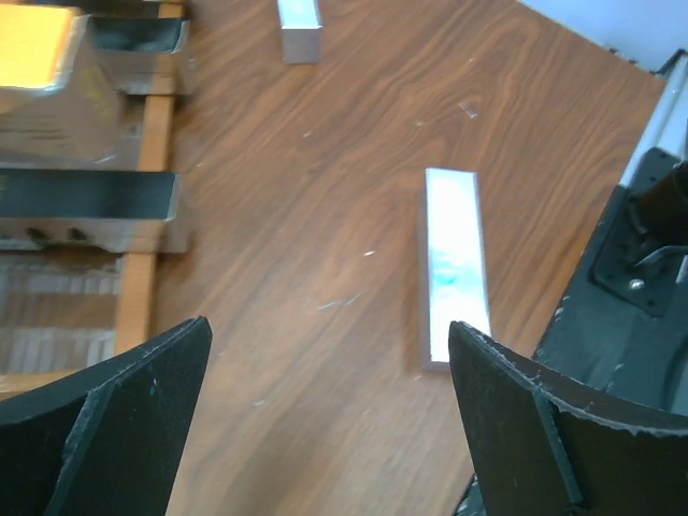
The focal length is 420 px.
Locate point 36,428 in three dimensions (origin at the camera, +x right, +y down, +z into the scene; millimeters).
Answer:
(-49, 26, 64)

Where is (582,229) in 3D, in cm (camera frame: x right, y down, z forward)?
(22.6, -3.1, 40.7)

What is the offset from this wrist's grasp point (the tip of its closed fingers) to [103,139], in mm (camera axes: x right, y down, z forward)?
(-101, -79, 36)

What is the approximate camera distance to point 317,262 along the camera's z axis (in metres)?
0.356

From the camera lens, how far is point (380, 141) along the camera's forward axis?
42.0 centimetres

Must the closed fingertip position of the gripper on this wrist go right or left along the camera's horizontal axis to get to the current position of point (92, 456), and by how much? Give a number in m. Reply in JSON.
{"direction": "left", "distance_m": 0.041}

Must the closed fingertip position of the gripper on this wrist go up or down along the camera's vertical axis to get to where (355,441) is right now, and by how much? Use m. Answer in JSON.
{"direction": "down", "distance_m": 0.105}

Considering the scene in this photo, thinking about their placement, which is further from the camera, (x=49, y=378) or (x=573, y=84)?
(x=573, y=84)

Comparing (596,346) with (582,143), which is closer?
(596,346)

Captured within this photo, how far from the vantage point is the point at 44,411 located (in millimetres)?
70

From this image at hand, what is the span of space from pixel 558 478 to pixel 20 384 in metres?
0.299

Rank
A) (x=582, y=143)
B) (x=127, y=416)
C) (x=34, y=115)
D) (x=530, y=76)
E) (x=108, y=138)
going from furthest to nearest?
(x=530, y=76) → (x=582, y=143) → (x=108, y=138) → (x=34, y=115) → (x=127, y=416)

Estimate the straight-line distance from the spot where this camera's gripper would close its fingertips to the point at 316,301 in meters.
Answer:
0.195

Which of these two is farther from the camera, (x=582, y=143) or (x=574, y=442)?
(x=582, y=143)

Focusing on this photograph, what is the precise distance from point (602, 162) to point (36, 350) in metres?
0.546

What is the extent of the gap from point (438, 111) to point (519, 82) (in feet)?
0.393

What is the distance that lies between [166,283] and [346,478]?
20.2 centimetres

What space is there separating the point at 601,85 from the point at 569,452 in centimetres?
56.2

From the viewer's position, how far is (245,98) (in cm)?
42.2

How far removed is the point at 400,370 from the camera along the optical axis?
328 mm

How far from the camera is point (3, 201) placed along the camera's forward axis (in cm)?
26.8

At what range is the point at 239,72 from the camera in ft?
1.429

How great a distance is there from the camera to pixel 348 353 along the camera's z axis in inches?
12.91

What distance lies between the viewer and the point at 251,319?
0.329 meters

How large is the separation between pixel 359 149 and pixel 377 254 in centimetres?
11.4

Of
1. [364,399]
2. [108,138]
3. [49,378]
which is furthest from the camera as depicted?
[364,399]

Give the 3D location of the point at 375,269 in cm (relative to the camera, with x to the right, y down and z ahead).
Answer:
(2.1, 0.7, 36.1)
